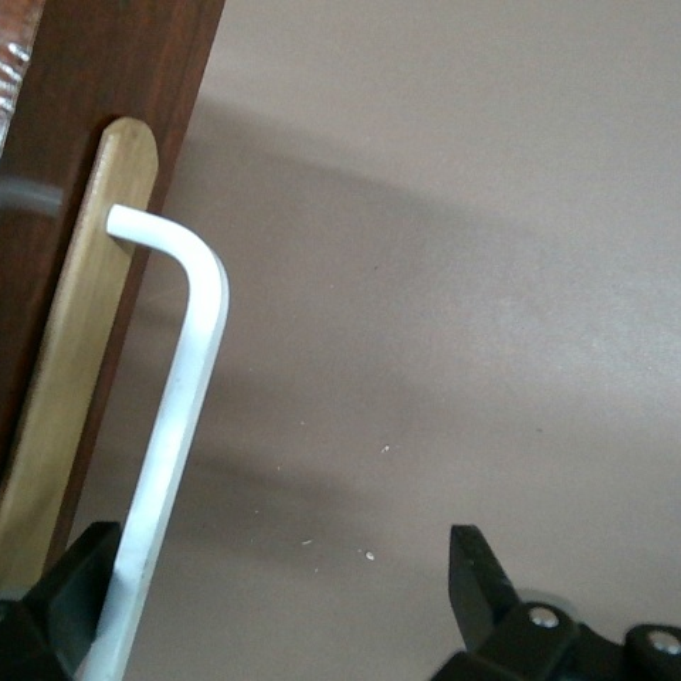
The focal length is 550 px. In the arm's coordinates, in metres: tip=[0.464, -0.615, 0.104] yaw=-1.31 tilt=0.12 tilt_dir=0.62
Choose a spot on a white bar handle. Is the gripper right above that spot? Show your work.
White bar handle: at (142, 227)
Where the gripper would land: (312, 477)
Error right in the picture ~ -0.028 m
Error up in the picture ~ 0.089 m
Picture right, in the arm's axes = (cos(yaw), sin(yaw)) = (cos(-1.31), sin(-1.31)) = (0.258, -0.966)
Picture up, in the arm's axes = (-sin(yaw), cos(yaw)) = (0.966, 0.258)
Move = error right * picture right + error up * picture up = -0.028 * (0.258, -0.966) + 0.089 * (0.966, 0.258) = (0.079, 0.050) m
Target = tip + move = (0.464, -0.615) + (0.079, 0.050) = (0.543, -0.565) m
Length of the move = sqrt(0.079**2 + 0.050**2) = 0.093 m
Lined up (within 0.02 m)? 0.093 >= 0.02, so no
